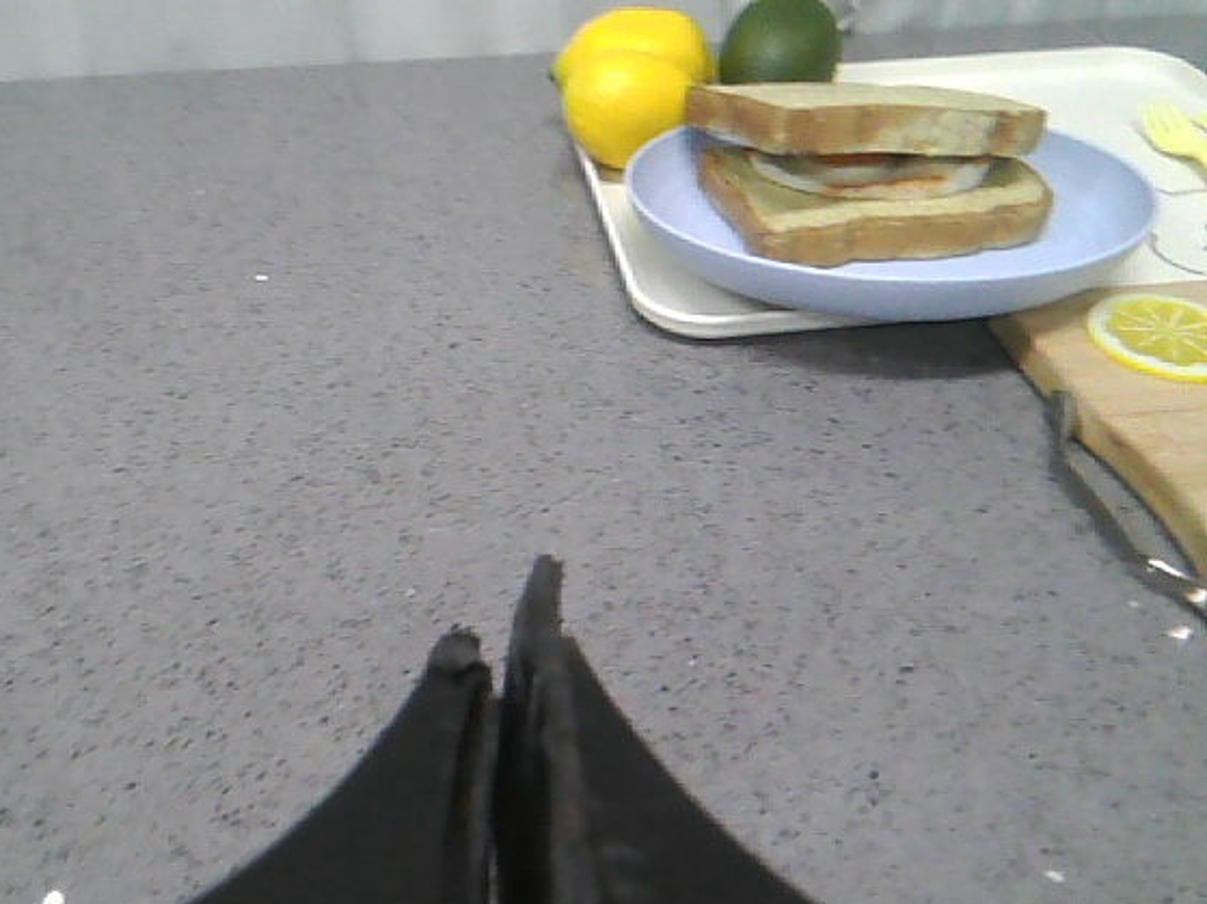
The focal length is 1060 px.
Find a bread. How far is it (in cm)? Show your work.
Pixel: (787, 225)
Opposite edges: (714, 204), (1046, 217)
Apparent span = √((1046 - 714)² + (217 - 204)²) = 332 px
True span ≈ 14.2 cm
Depth = focal length · true span / apparent span = 1060 · 14.2 / 332 = 45.3 cm
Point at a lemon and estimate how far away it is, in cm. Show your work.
Pixel: (668, 44)
Opposite edges: (565, 48), (708, 42)
Apparent span = √((708 - 565)² + (48 - 42)²) = 143 px
True span ≈ 7.7 cm
Depth = focal length · true span / apparent span = 1060 · 7.7 / 143 = 57.1 cm
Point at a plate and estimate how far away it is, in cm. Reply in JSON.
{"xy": [1100, 225], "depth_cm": 46.5}
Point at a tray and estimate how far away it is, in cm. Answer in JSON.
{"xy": [1089, 87], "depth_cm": 64.3}
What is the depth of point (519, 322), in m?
0.471
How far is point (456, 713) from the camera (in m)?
0.099
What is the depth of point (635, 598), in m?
0.341
